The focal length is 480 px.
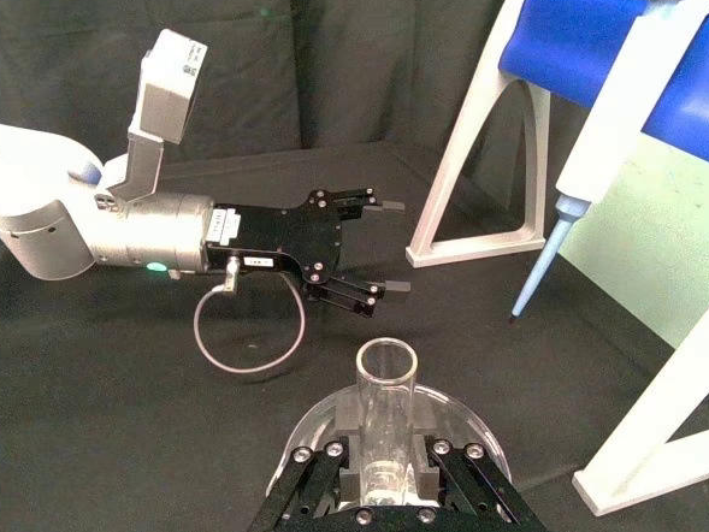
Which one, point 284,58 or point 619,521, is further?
point 284,58

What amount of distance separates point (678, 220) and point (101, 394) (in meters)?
0.765

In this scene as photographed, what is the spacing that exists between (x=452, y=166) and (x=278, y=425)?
0.920ft

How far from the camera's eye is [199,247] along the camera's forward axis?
329 millimetres

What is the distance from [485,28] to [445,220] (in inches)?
13.04

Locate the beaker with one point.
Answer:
(464, 413)

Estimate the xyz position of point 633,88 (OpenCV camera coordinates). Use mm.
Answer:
(153, -98, 260)

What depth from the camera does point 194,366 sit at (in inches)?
15.32

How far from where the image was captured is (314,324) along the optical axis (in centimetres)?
43.5

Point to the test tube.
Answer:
[388,388]

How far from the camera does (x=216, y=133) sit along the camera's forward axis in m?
0.710

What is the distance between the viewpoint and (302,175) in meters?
0.697

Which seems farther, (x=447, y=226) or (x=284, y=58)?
(x=284, y=58)

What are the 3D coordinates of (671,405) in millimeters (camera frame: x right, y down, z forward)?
(171, 75, 257)

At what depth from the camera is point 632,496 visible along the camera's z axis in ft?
0.993

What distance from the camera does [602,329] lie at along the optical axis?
44.8 centimetres

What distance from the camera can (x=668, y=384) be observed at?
0.845 feet

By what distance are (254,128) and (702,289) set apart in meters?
0.699

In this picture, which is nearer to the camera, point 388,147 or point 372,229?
point 372,229
